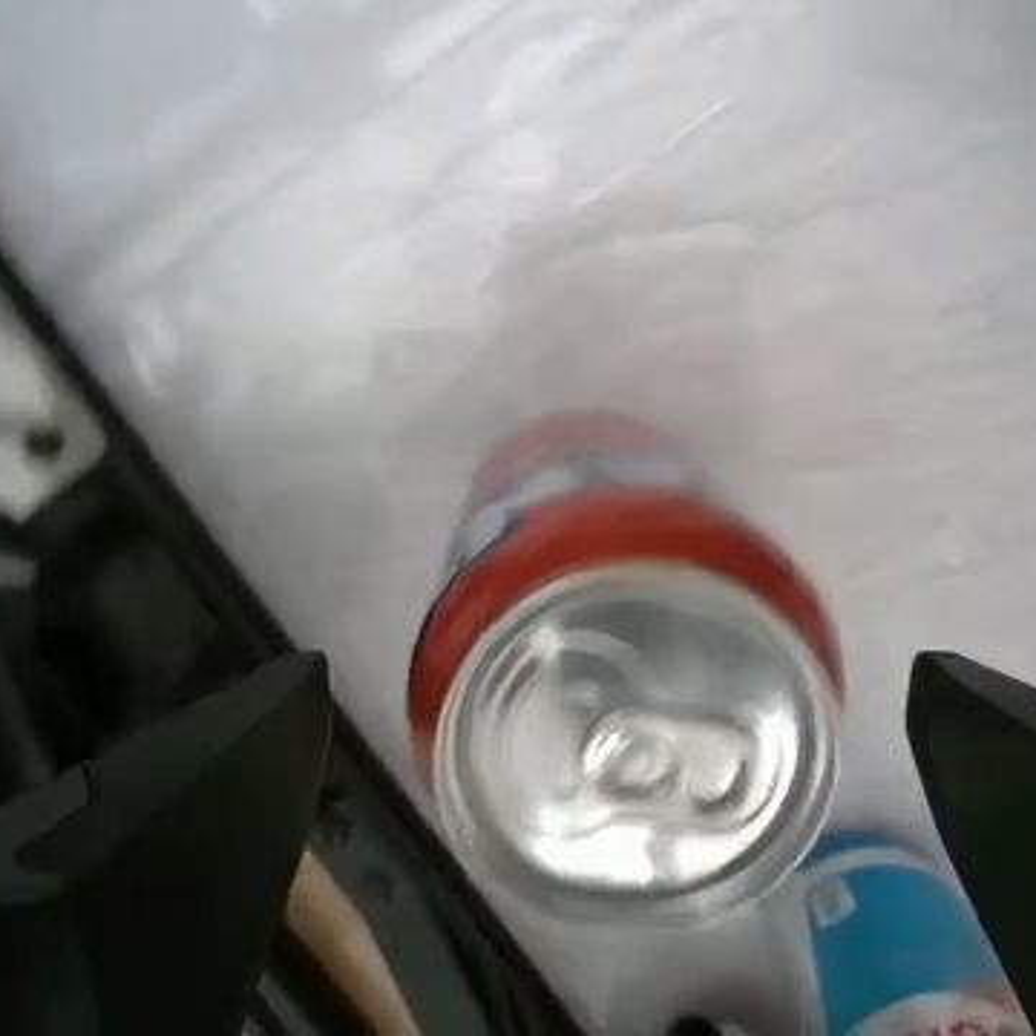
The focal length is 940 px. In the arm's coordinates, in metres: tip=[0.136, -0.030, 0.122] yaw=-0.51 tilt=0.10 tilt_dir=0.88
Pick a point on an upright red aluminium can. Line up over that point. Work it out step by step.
Upright red aluminium can: at (623, 706)
Where the gripper would land: (604, 659)
Error right in the image ≈ 0.002 m
Error up in the image ≈ -0.006 m
Image right, in the arm's axes = (cos(yaw), sin(yaw)) = (cos(-0.51), sin(-0.51)) = (0.873, -0.488)
Image up, in the arm's axes = (-sin(yaw), cos(yaw)) = (0.488, 0.873)
Move = error right * image right + error up * image up = 0.002 * (0.873, -0.488) + (-0.006) * (0.488, 0.873) = (-0.001, -0.006) m
Goal = tip + move = (0.136, -0.030) + (-0.001, -0.006) = (0.135, -0.036) m
Distance to move = sqrt((-0.001)^2 + (-0.006)^2) = 0.006 m
Already lined up (within 0.02 m)? 0.006 < 0.02, so yes
